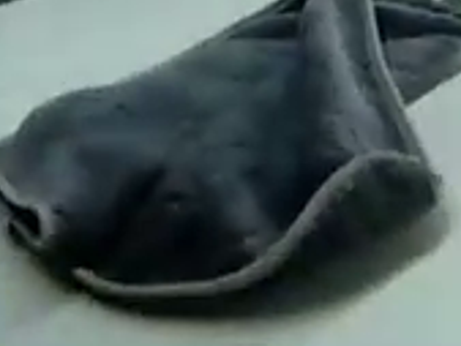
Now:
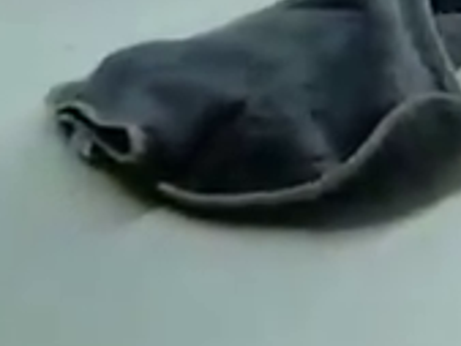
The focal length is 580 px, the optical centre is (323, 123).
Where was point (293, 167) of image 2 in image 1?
[222, 248]
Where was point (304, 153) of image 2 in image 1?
[235, 229]
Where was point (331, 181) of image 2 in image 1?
[263, 266]
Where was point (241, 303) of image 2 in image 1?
out of view
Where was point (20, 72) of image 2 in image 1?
out of view
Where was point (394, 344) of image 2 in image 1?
out of view
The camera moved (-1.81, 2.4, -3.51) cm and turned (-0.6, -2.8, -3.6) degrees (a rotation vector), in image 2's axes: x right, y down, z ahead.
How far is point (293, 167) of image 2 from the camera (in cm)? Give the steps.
Match in image 1: (222, 248)
Lens distortion: small
With the camera's turn undone = (222, 248) rotated by (0.6, 2.8, 3.6) degrees = (244, 235)
Shift in y = 235 - 167 = 68 px
Pixels from centre = 235 - 123 = 112 px
Depth = (focal length × move down - pixels from centre × move ahead) / shift = (580 × 2.4 - 112 × (-3.51)) / 68 = (1392 - (-393.12)) / 68 = 1785.12 / 68 = 26.3 cm
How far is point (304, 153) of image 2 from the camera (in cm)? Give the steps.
Match in image 1: (235, 229)
Lens distortion: small
With the camera's turn undone = (235, 229) rotated by (0.6, 2.8, 3.6) degrees = (258, 217)
Shift in y = 217 - 153 = 64 px
Pixels from centre = 217 - 123 = 94 px
Depth = (focal length × move down - pixels from centre × move ahead) / shift = (580 × 2.4 - 94 × (-3.51)) / 64 = (1392 - (-329.94)) / 64 = 1721.94 / 64 = 26.9 cm
